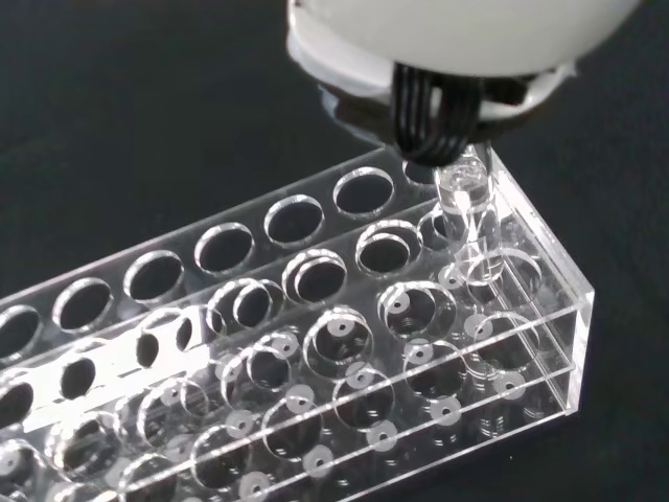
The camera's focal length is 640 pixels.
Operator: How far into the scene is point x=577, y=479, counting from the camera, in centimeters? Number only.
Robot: 21.0
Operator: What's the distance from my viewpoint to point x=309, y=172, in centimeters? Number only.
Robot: 32.0
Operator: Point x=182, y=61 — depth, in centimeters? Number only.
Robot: 40.1
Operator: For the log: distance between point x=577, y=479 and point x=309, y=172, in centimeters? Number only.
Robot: 18.3
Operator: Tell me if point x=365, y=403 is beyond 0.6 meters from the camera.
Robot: no
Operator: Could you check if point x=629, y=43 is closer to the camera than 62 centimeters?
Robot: yes
